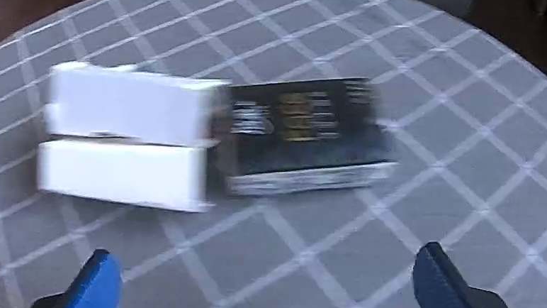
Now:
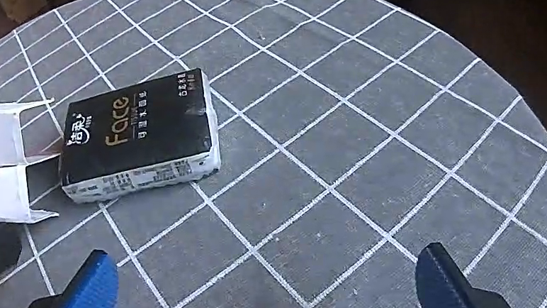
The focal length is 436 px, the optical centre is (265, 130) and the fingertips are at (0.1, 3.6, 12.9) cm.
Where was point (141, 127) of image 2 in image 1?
[326, 128]
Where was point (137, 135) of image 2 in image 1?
[320, 135]
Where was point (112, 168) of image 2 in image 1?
[293, 165]
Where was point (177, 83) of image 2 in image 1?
[346, 89]
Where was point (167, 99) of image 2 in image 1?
[343, 103]
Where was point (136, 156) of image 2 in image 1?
[322, 156]
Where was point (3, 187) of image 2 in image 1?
[155, 168]
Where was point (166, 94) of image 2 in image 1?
[341, 98]
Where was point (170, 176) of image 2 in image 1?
[347, 180]
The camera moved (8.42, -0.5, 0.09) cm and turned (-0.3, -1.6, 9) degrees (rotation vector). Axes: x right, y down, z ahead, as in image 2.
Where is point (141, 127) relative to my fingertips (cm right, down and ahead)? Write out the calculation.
Same point in image 1: (326, 128)
Lens distortion: small
With the camera's turn undone = (326, 128) rotated by (0.3, 1.6, -9) degrees = (337, 115)
Shift in x = 337 - 141 = 196 px
Pixels from centre = 337 - 265 = 72 px
Depth = (focal length * move right - pixels from centre * move ahead) / shift = (436 * 8.42 - 72 * 0.09) / 196 = (3671.12 - 6.48) / 196 = 3664.64 / 196 = 18.7 cm
Right of the camera ~ -5.5 cm
Down from the camera ~ -0.1 cm
From the fingertips = (right, down, depth) - fingertips = (-5.5, -0.1, 18.7) - (0.1, 3.6, 12.9) = (-5.6, -3.7, 5.8) cm
Between the fingers? no
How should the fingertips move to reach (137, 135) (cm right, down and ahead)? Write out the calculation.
Same point in image 1: (320, 135)
Lens distortion: small
With the camera's turn undone = (320, 135) rotated by (0.3, 1.6, -9) degrees = (332, 123)
Shift in x = 332 - 137 = 195 px
Pixels from centre = 332 - 265 = 67 px
Depth = (focal length * move right - pixels from centre * move ahead) / shift = (436 * 8.42 - 67 * 0.09) / 195 = (3671.12 - 6.03) / 195 = 3665.09 / 195 = 18.8 cm
Right of the camera ~ -5.7 cm
Down from the camera ~ 0.2 cm
From the fingertips = (right, down, depth) - fingertips = (-5.7, 0.2, 18.8) - (0.1, 3.6, 12.9) = (-5.8, -3.4, 5.9) cm
Between the fingers? no
